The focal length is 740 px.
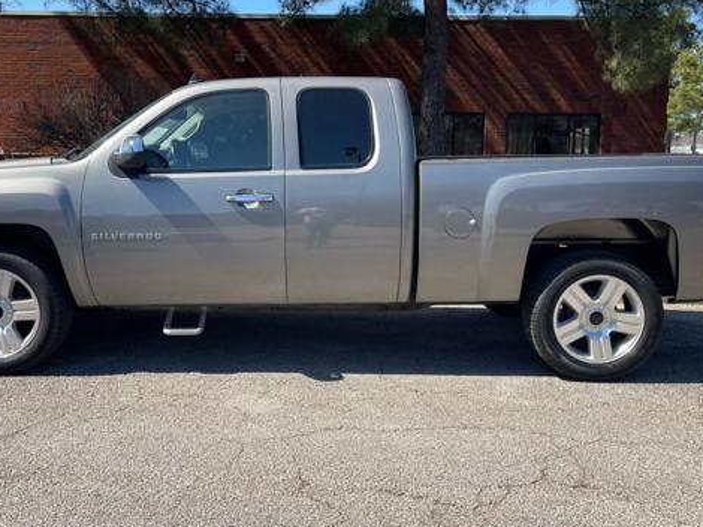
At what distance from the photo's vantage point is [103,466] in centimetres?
360

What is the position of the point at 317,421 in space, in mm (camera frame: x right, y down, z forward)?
(-195, 900, 4260)

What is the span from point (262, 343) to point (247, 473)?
229cm

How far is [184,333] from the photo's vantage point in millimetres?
4823

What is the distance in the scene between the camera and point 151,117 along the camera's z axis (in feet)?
15.9

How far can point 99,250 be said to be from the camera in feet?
15.6

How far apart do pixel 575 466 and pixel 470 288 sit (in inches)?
59.5

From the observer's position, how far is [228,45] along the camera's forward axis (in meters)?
19.1

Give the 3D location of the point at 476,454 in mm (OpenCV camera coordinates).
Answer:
(638, 977, 3877)

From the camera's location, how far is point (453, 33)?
19.5 meters

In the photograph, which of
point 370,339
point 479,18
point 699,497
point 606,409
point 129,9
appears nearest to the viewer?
point 699,497

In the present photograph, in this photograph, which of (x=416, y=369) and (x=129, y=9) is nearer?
(x=416, y=369)

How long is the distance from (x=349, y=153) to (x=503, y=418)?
1930mm

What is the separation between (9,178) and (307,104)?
6.64 ft

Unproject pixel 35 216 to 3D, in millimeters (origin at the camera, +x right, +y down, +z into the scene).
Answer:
(-2051, -305, 4690)

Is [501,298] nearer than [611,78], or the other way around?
[501,298]

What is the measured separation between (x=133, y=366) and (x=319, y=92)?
7.58 ft

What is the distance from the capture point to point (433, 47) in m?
14.8

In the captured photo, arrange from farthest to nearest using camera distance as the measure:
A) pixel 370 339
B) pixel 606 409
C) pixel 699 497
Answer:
pixel 370 339
pixel 606 409
pixel 699 497

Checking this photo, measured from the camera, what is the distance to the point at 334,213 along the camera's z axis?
478 cm

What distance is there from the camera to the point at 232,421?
422 cm

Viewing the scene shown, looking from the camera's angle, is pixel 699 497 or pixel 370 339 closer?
pixel 699 497

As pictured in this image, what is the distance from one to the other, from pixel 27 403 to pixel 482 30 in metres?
17.6
